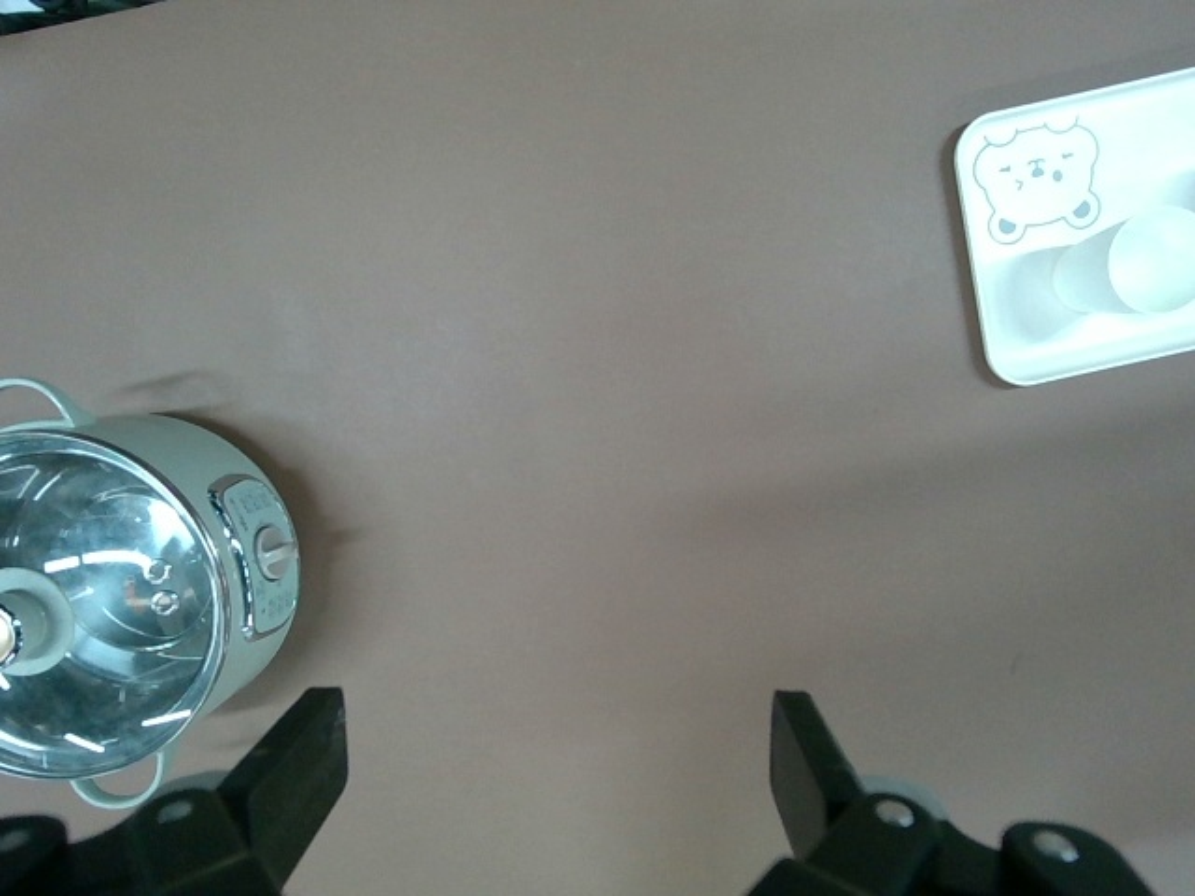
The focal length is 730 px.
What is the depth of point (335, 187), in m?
0.587
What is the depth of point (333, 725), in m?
0.147
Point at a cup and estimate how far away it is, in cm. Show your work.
Location: (1134, 269)
Edge pixels: (1124, 224), (1124, 312)
Size in pixels = 312 − 224 = 88 px
Physical size ≈ 6.2 cm
Distance from the camera = focal length × physical size / size in pixels = 730 × 6.2 / 88 = 51.4 cm
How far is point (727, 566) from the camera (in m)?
0.620
